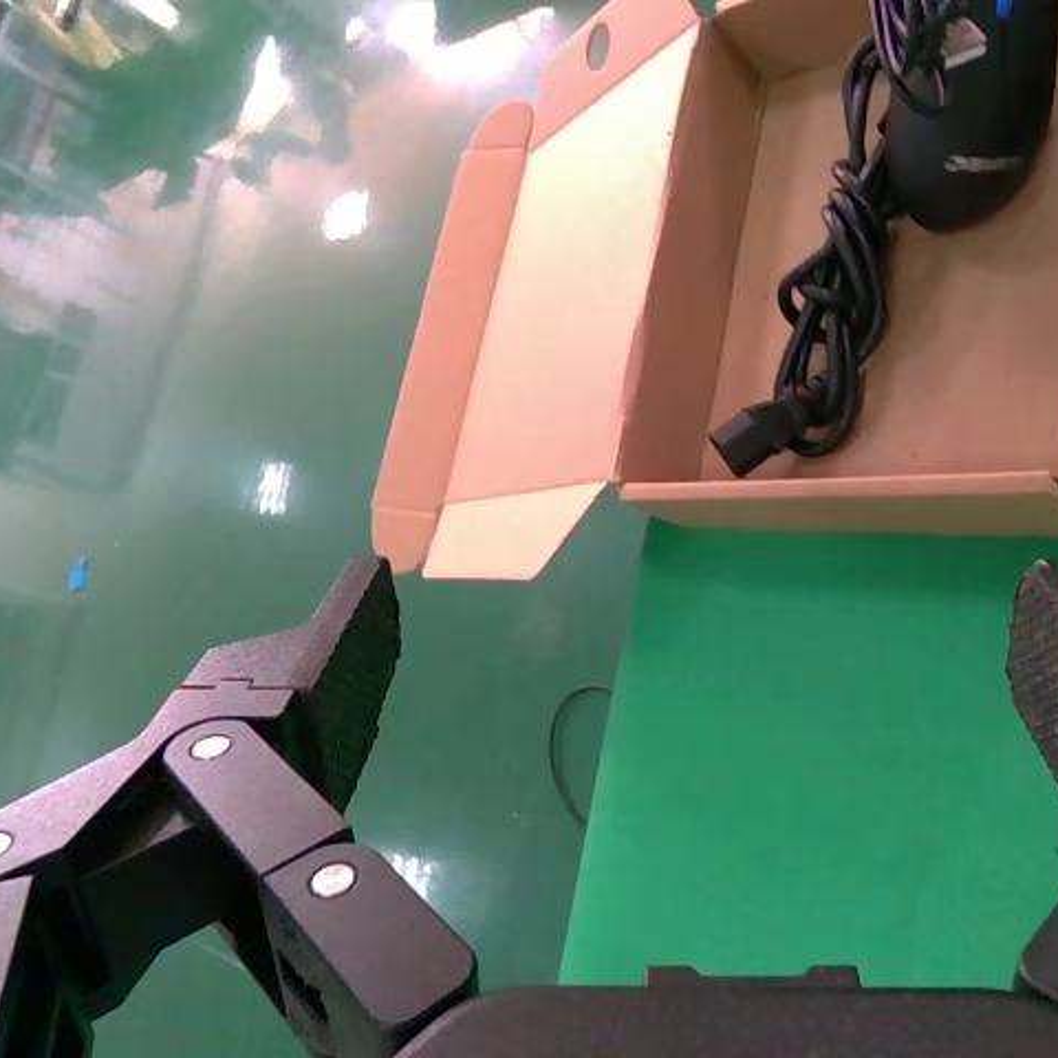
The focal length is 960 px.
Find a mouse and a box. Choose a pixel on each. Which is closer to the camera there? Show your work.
Mouse: pixel (957, 144), depth ≈ 37.7 cm
Box: pixel (704, 210), depth ≈ 46.5 cm
Comparison: 37.7 < 46.5
Closer to the camera: mouse
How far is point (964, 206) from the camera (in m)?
0.394
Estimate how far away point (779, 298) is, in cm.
42.9
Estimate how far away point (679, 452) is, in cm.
44.9
